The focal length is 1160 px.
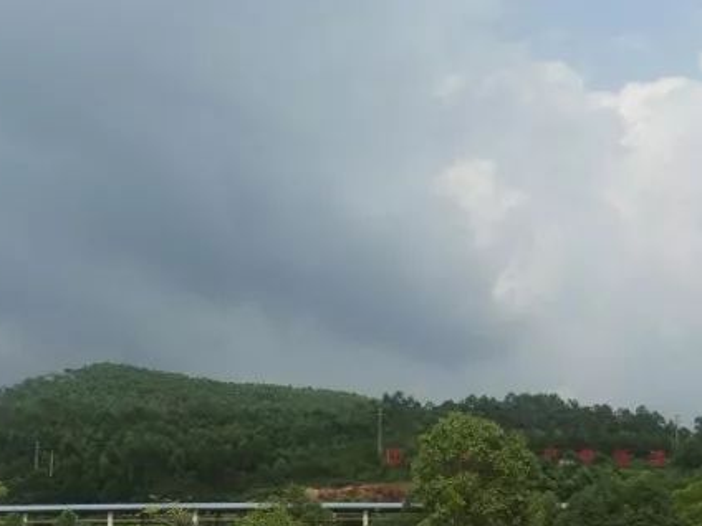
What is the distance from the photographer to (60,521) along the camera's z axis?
5305 cm

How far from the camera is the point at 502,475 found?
40123mm

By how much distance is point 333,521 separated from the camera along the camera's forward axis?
46.9m

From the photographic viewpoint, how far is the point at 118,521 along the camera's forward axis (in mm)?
62143

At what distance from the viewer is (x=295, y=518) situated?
42.2 m

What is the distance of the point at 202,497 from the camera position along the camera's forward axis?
3079 inches

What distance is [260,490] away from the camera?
69.6 m

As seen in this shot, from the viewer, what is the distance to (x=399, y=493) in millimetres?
65066

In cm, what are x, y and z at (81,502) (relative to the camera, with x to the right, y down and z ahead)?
(-1810, 1623, 7728)

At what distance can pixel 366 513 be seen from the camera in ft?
186
